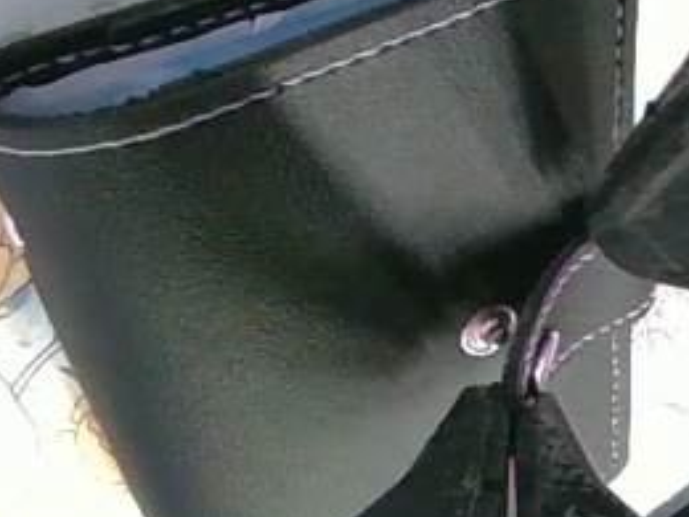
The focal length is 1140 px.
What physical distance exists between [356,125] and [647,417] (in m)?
0.121

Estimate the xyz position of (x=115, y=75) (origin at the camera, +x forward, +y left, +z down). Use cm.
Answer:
(12.1, 2.3, -1.9)

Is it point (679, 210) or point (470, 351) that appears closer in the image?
point (679, 210)

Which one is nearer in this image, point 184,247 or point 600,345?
point 184,247

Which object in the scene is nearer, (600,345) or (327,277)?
(327,277)

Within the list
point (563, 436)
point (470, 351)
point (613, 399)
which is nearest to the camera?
point (563, 436)

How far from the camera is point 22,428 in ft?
0.520

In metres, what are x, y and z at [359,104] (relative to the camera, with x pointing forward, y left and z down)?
(0.124, -0.002, -0.016)

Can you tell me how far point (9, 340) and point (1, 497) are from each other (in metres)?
0.028

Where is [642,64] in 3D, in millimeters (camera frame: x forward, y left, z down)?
(160, -43, -28)

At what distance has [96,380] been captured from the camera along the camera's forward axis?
138 millimetres

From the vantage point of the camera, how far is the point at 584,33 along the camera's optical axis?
5.19 inches

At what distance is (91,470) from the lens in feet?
0.553

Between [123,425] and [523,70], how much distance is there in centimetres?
6.4

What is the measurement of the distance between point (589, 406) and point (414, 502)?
0.080m

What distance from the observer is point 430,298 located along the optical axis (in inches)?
5.70

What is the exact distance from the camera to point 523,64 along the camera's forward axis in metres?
0.131

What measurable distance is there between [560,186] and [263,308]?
41 millimetres

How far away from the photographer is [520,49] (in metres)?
0.129

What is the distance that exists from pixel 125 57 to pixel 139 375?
3.6 cm

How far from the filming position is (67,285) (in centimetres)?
12.7

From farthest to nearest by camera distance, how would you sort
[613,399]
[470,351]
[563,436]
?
[613,399]
[470,351]
[563,436]

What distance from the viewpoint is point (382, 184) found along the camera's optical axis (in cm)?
13.1
